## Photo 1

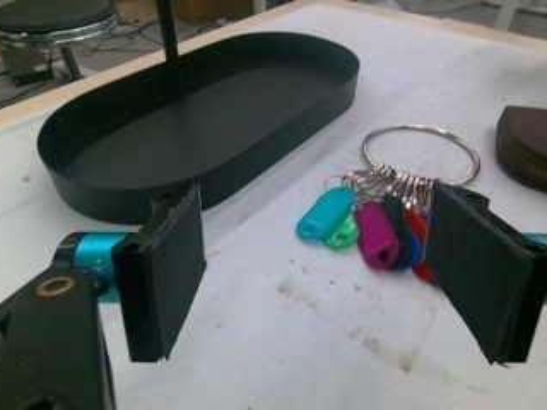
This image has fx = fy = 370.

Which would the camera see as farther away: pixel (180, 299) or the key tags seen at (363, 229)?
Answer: The key tags seen at (363, 229)
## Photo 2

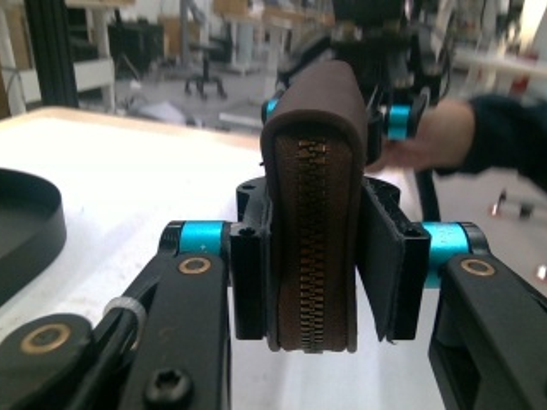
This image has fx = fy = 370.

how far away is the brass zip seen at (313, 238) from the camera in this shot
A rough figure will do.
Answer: Approximately 9 centimetres
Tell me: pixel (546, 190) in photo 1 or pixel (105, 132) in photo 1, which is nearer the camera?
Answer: Pixel (546, 190) in photo 1
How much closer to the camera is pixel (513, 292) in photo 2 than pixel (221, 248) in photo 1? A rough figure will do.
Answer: 16 centimetres
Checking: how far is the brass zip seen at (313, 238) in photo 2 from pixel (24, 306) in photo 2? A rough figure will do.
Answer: Approximately 21 centimetres
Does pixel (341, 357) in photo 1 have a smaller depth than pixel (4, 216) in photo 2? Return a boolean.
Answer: True
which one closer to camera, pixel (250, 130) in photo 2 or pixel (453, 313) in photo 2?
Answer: Pixel (453, 313) in photo 2
